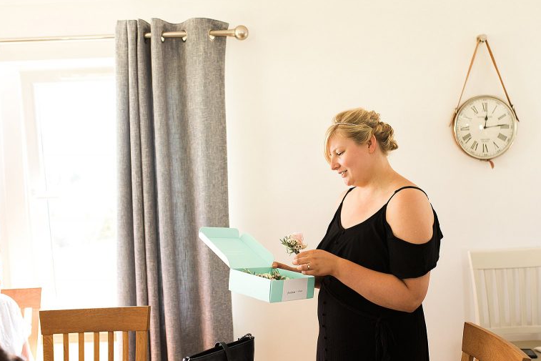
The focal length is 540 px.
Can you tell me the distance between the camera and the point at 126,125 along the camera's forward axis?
8.68 ft

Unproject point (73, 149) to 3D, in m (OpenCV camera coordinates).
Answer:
(-1.05, -0.16, 2.92)

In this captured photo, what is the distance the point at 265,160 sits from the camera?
279 centimetres

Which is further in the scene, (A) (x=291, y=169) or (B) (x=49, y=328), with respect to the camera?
(A) (x=291, y=169)

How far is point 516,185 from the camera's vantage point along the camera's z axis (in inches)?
110

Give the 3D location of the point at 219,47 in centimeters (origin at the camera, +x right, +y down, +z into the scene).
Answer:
(-25, -65, 266)

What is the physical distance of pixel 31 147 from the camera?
9.48 ft

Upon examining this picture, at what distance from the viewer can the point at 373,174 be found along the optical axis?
1.79m

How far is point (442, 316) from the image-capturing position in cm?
279

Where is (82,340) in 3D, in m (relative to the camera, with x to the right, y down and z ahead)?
(-0.73, 0.62, 2.09)

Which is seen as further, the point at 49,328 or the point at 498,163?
the point at 498,163

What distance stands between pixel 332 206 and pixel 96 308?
125cm

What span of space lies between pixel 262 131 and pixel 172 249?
750 mm

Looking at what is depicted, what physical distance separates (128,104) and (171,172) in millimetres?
388

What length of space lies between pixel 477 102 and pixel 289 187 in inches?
41.4

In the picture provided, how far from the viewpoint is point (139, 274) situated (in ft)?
8.51

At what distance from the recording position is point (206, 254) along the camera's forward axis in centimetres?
262

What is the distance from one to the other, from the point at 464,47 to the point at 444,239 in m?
0.99

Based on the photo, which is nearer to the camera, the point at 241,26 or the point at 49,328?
the point at 49,328

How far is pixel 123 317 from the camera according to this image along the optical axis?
2095 mm

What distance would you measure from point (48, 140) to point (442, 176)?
2082 millimetres
